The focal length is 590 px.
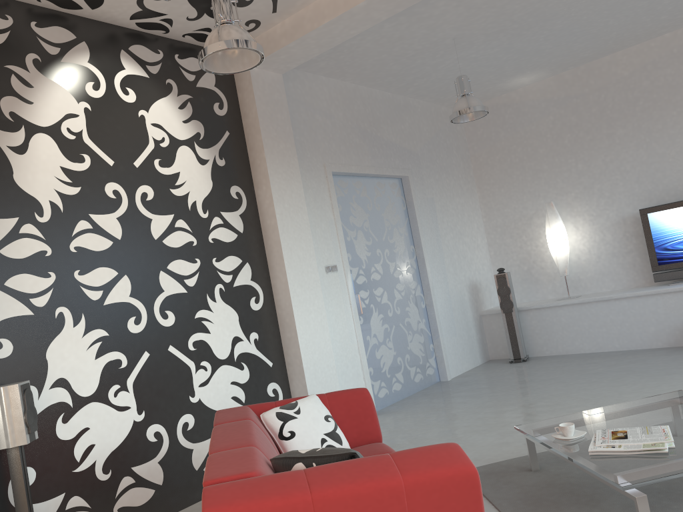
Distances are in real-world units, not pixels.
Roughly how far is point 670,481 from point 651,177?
16.1ft

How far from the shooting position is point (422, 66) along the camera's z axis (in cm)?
641

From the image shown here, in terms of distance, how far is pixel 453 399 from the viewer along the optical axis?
594 cm

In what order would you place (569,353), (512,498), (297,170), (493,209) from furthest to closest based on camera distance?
(493,209) → (569,353) → (297,170) → (512,498)

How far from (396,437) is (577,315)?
335 cm

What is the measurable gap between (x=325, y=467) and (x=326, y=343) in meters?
3.16

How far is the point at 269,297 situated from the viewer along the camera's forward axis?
5.04 m

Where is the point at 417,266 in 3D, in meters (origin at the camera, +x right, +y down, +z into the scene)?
(0.91, 0.12, 7.08)

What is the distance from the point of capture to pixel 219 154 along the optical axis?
4.89m

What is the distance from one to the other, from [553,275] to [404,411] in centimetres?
328

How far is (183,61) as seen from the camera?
478 cm

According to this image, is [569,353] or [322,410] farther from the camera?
[569,353]

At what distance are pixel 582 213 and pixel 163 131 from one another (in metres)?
5.41

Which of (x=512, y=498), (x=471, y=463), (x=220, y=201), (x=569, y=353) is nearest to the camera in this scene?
(x=471, y=463)

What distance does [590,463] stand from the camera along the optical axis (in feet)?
8.96

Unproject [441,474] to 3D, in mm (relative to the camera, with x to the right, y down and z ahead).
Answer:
(333, 729, 1973)

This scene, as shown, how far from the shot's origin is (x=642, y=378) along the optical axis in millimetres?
5354

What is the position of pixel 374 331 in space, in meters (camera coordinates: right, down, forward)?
(0.35, 0.79, 6.21)

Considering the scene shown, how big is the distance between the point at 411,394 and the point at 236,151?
330 centimetres

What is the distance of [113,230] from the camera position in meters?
4.04

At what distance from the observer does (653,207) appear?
6.83 meters

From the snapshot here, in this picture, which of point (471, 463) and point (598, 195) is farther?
point (598, 195)

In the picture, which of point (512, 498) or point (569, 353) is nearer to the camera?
point (512, 498)
